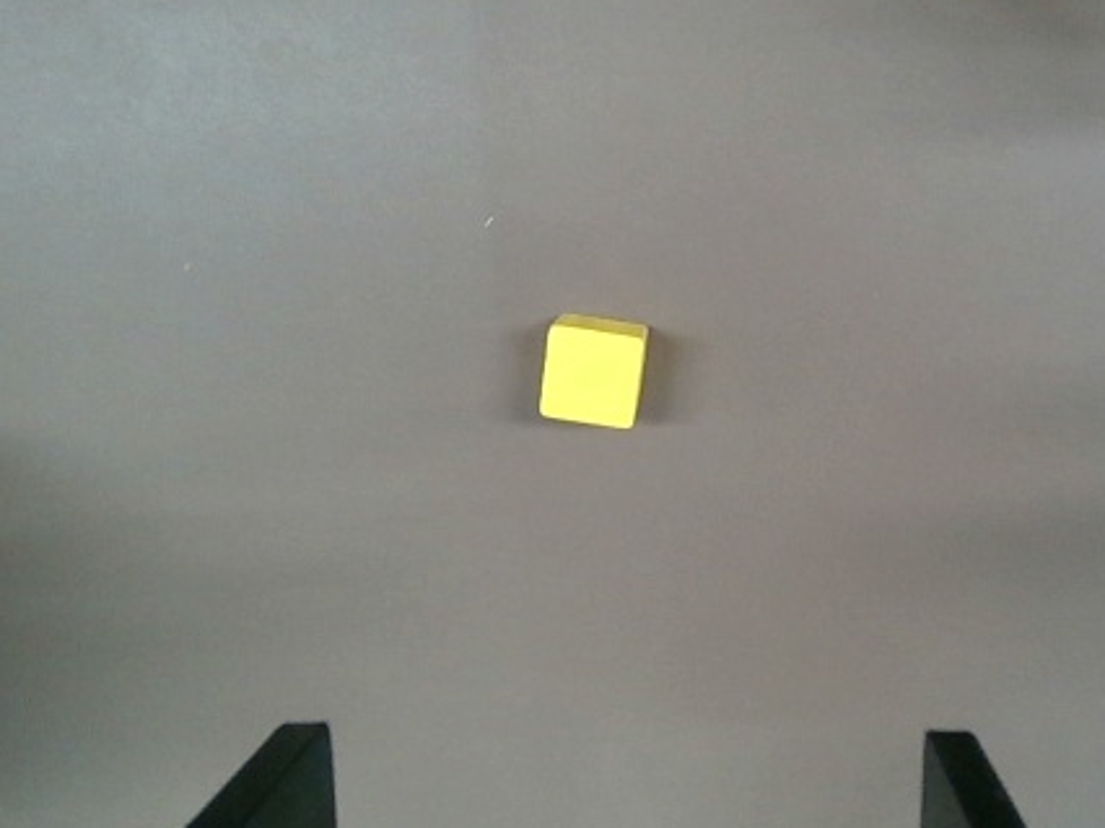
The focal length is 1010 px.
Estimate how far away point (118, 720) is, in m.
0.618
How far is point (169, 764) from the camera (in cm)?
62.5
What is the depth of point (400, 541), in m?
0.594
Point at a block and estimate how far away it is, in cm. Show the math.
Pixel: (595, 369)
Edges: (587, 423), (600, 318)
Span in pixels = √((600 − 587)² + (423 − 318)²) = 106 px
Actual span ≈ 5.6 cm
Distance from the camera = focal length × actual span ÷ span in pixels = 1010 × 5.6 ÷ 106 = 53.4 cm
